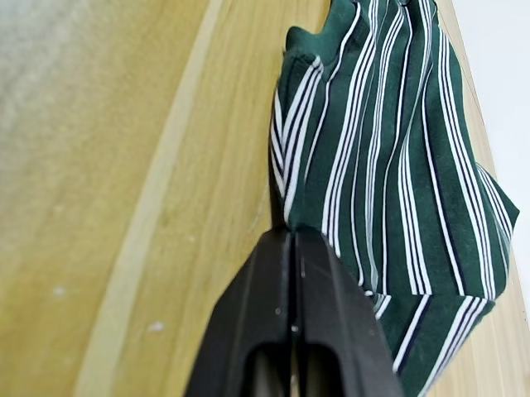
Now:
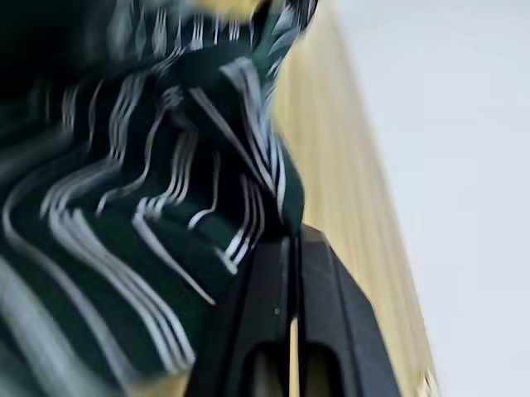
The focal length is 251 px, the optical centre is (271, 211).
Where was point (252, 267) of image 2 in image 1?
on the gripper
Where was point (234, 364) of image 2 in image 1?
on the gripper
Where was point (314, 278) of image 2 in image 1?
on the gripper
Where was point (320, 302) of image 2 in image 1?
on the gripper
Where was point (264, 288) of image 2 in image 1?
on the gripper
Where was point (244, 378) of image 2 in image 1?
on the gripper
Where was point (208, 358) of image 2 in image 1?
on the gripper
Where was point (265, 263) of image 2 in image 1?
on the gripper
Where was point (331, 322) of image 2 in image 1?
on the gripper
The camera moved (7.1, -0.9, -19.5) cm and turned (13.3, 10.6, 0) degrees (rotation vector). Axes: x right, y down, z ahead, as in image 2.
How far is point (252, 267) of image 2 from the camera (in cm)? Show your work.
Same point in image 1: it moves with the camera, so can't triangulate
Estimated depth ~ 7.0 cm
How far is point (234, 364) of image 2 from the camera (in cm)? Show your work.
Same point in image 1: it moves with the camera, so can't triangulate
Estimated depth ~ 5.4 cm
